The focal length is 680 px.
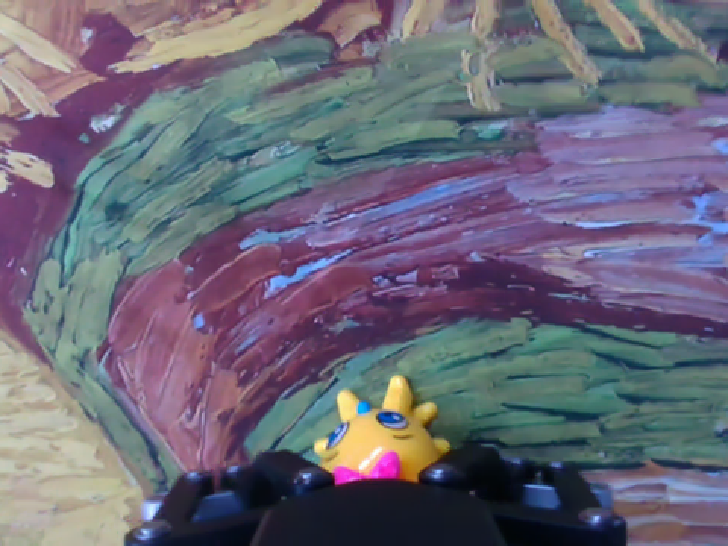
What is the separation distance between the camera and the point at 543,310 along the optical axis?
0.295 meters

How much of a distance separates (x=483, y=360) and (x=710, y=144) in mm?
134

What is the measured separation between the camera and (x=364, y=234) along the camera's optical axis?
300 millimetres

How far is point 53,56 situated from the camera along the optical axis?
1.010 feet

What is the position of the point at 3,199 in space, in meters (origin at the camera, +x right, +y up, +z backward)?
(-0.160, 0.033, -0.311)

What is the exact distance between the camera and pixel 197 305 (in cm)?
30.6

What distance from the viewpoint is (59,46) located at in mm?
307

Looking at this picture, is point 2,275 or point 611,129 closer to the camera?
point 611,129

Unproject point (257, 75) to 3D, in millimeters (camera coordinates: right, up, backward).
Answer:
(-47, 87, -302)

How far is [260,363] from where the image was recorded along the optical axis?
30.4cm

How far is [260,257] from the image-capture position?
0.303 metres

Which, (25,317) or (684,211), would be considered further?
(25,317)

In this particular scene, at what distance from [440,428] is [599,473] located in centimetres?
7.1

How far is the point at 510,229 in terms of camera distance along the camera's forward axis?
0.295m

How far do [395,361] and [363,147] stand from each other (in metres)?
0.095

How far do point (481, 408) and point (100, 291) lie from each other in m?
0.176

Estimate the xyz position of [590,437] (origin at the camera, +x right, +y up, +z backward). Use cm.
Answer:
(9.8, -7.1, -29.5)

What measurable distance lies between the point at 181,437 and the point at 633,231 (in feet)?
0.713

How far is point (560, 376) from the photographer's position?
11.62 inches

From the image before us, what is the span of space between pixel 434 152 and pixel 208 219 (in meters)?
0.103
